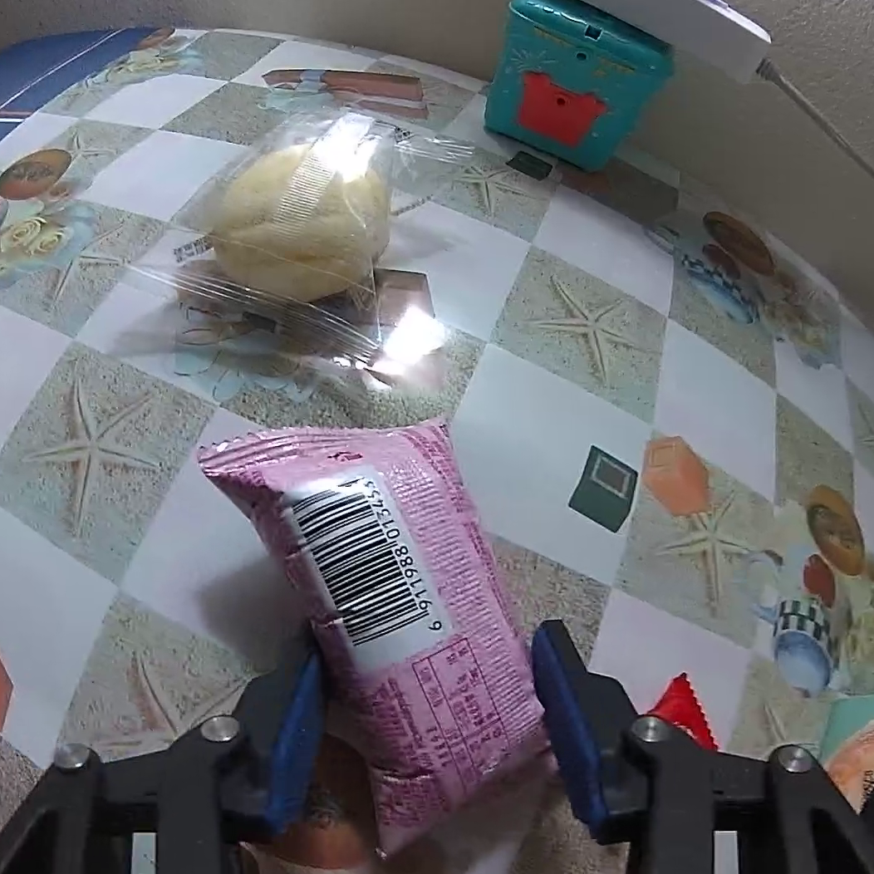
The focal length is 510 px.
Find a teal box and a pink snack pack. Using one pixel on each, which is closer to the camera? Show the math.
Teal box: at (576, 76), depth ≈ 16.8 cm
Pink snack pack: at (369, 518), depth ≈ 10.3 cm
Depths: 10.3 < 16.8
Closer to the camera: pink snack pack
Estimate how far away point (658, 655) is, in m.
0.147
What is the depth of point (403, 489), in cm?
10.8
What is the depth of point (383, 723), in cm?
9.7
